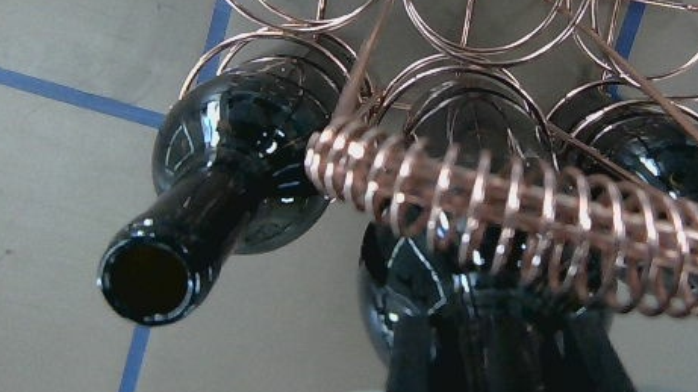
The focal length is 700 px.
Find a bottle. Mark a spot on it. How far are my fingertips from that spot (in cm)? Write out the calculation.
Where the fingertips would meet: pixel (498, 358), depth ≈ 16.0 cm
Bottle: pixel (235, 189), depth ≈ 22.0 cm
Forward = object depth − fingertip depth = 22.0 − 16.0 = 6.0 cm
Right of the fingertips ≈ -7.9 cm
Down from the fingertips ≈ -3.0 cm
Total distance = √(forward² + right² + down²) = √(6.0² + (-7.9)² + (-3.0)²) = 10.4 cm
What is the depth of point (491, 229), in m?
0.125
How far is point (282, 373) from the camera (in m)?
0.458
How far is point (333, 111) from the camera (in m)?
0.291
